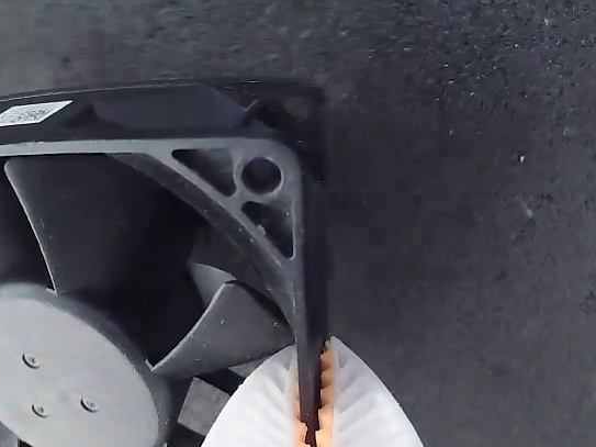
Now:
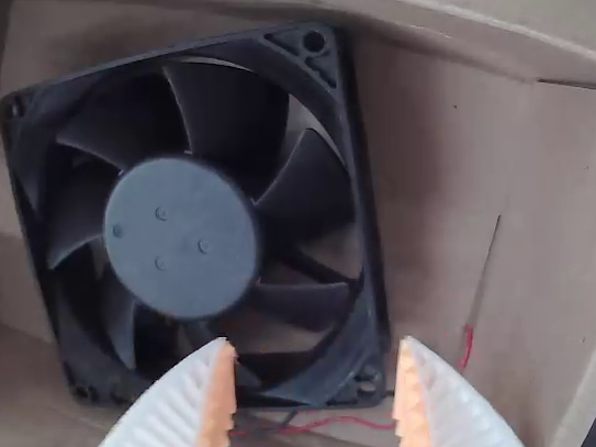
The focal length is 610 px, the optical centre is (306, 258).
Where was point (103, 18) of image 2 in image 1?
out of view
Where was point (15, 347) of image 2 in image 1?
out of view
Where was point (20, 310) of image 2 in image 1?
out of view
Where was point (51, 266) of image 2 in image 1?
out of view
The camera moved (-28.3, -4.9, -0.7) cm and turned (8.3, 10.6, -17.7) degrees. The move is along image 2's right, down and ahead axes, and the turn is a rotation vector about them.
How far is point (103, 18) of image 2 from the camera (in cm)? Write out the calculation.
Same point in image 1: out of view, so can't triangulate
Depth ~ 15.8 cm
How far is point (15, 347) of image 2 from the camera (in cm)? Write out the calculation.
Same point in image 1: out of view, so can't triangulate
Depth ~ 19.0 cm
